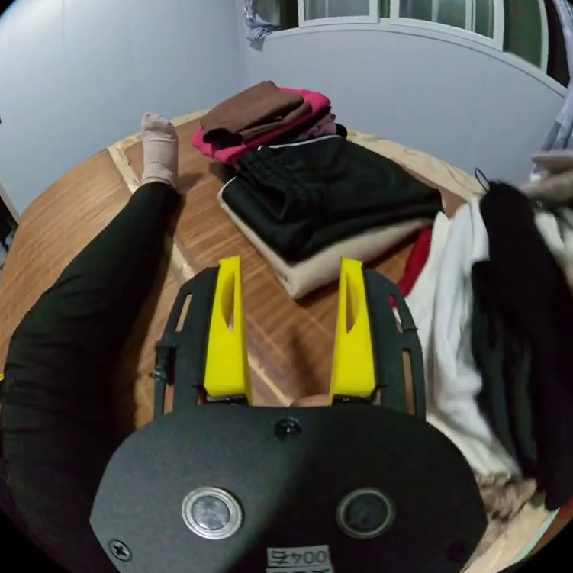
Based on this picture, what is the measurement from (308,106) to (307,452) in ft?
1.843

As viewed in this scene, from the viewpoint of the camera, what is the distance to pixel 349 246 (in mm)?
276

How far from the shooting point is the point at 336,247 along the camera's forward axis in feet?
0.893

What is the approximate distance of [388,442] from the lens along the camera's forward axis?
0.143ft

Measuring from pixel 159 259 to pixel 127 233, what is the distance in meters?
0.078

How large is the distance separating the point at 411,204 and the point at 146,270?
0.438 m

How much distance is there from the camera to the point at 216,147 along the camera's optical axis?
37.2 centimetres

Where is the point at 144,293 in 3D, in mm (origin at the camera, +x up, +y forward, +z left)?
(-14, 287, 219)

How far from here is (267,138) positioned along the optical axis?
370 millimetres

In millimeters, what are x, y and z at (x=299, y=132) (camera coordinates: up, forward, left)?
(352, 407, -28)

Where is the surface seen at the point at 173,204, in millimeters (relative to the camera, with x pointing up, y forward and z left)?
(170, 398, 245)

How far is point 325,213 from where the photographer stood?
258 mm

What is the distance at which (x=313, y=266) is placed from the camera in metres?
0.260

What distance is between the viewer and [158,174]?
355 millimetres

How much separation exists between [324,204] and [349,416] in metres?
0.252

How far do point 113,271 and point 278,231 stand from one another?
223 millimetres

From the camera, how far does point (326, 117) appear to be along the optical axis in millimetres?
424

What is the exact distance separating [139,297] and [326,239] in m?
0.280
